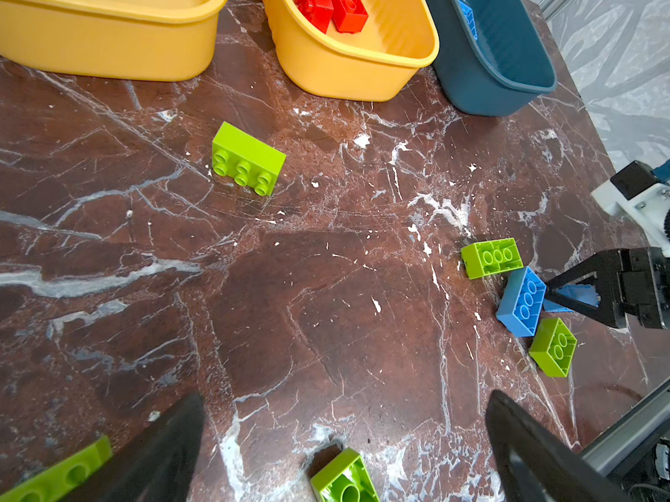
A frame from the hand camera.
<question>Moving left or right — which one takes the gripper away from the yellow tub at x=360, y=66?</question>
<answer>left</answer>
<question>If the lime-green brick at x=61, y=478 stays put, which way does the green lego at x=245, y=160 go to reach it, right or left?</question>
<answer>left</answer>
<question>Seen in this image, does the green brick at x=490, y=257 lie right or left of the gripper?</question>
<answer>right</answer>
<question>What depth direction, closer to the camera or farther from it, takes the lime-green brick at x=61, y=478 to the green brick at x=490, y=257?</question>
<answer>farther</answer>
